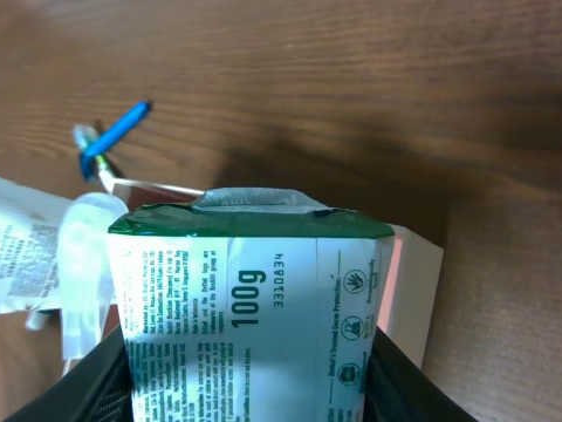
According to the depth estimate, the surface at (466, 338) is 0.212 m from the camera.
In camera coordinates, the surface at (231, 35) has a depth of 0.341 m.
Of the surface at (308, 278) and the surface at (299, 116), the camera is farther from the surface at (299, 116).
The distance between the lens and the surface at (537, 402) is 0.193 m.
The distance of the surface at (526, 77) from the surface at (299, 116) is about 0.140 m.
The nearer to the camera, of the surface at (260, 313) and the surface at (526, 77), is the surface at (260, 313).
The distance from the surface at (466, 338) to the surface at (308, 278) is 0.180 m.
